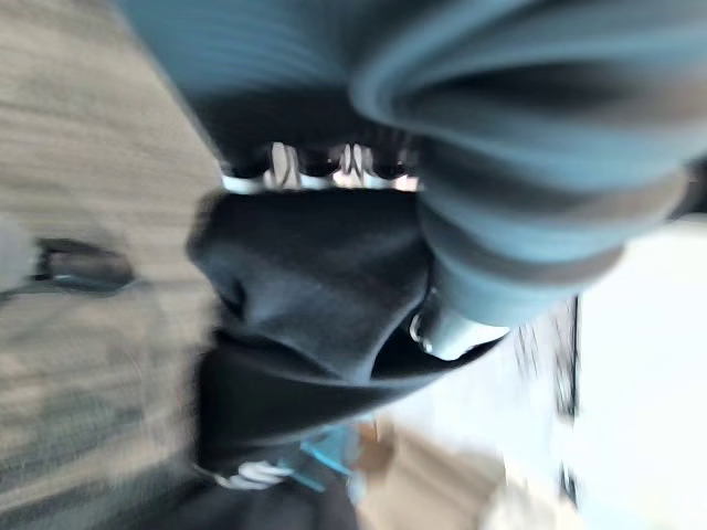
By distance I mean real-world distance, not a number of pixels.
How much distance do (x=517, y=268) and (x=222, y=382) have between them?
0.130 metres

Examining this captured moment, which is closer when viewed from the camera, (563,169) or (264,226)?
(563,169)

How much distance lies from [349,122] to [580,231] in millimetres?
57

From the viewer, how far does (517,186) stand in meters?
0.061

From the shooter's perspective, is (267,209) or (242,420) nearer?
(267,209)

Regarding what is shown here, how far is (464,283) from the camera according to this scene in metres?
0.080

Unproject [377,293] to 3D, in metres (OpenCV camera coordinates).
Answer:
(0.004, 0.005, 0.093)

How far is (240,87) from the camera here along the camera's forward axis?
3.01 inches

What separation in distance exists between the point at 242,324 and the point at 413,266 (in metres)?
0.063

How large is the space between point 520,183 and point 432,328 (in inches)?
2.03

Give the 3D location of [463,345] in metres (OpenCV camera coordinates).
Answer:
(0.030, 0.021, 0.101)

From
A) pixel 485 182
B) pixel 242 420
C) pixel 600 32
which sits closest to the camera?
pixel 600 32

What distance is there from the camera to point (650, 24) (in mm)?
39

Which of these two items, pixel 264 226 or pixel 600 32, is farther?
pixel 264 226

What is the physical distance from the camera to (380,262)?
9.4 centimetres

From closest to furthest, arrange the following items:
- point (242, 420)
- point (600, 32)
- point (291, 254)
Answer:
point (600, 32) < point (291, 254) < point (242, 420)

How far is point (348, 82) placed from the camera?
0.068 metres

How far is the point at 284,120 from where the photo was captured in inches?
3.38

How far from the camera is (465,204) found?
0.217 ft

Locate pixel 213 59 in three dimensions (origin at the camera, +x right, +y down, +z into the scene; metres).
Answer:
(-0.031, -0.045, 0.070)

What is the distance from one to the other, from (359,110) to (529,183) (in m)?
0.036

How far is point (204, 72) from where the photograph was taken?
0.073 meters

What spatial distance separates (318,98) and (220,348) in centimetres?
10.1
